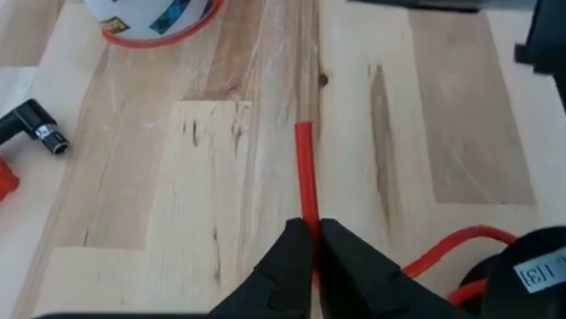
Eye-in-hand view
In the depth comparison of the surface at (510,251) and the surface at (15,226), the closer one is the surface at (510,251).
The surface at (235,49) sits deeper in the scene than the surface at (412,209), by 5 cm.
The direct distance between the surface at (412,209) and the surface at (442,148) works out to 4 cm.
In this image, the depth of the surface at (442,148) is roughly 19 cm.
